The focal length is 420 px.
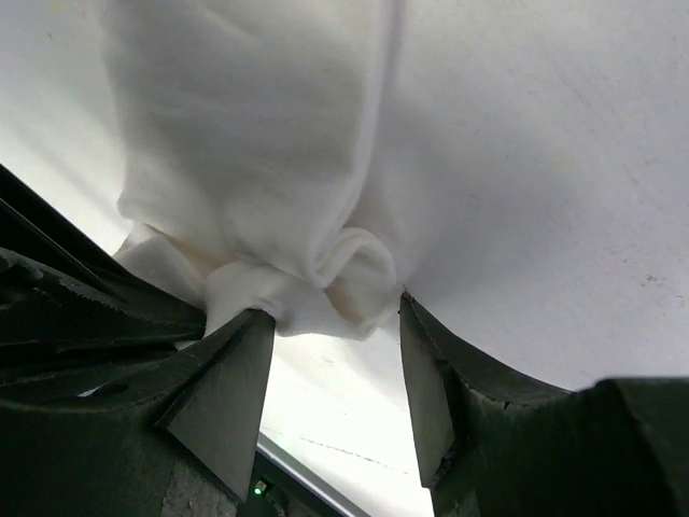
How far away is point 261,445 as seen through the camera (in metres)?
0.292

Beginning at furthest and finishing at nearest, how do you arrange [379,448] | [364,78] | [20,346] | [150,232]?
1. [379,448]
2. [150,232]
3. [364,78]
4. [20,346]

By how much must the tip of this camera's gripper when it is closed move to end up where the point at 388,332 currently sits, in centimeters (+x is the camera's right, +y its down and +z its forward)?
(1.9, 1.1, 1.6)

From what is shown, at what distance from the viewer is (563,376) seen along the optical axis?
0.142 m

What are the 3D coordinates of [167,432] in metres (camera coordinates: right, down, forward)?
(-0.028, 0.027, 0.063)

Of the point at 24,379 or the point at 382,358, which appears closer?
the point at 24,379

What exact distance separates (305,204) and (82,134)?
102mm

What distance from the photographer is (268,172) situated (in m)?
0.134

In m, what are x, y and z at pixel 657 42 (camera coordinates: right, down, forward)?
(0.058, -0.041, 0.080)

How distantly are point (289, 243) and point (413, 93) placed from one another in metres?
0.060

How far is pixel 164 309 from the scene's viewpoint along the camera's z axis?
0.423 ft

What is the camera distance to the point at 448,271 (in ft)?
0.441

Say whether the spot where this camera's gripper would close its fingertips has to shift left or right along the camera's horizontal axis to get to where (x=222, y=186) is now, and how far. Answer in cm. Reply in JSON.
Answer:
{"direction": "left", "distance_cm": 3.9}

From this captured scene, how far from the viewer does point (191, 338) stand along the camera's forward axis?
137 mm

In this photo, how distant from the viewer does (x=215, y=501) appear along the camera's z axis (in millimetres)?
86

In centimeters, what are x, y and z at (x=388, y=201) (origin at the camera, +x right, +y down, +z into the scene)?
(1.0, -1.6, 12.7)

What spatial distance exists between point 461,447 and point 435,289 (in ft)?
0.250

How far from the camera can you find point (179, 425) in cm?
6.8

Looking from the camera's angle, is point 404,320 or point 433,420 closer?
point 433,420

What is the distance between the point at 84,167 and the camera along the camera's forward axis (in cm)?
17.7

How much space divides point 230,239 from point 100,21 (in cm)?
7.7

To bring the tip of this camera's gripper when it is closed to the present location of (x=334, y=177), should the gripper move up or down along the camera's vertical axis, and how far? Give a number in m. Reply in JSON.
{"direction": "up", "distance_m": 0.042}

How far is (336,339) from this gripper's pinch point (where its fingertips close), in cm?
3.8

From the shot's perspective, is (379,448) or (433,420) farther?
(379,448)

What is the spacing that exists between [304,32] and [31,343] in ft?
0.302

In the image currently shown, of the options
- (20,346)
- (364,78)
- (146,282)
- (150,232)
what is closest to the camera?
(20,346)

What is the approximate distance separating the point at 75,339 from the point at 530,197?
11.3 cm
